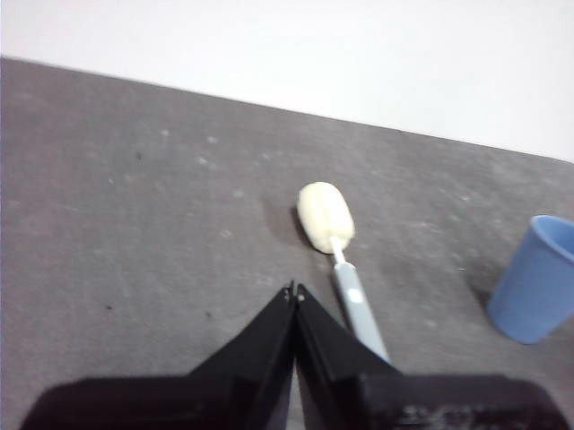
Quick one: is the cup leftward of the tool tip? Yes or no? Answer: No.
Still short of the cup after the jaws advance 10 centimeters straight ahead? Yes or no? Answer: Yes.
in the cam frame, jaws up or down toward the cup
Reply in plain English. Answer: That's a move down.
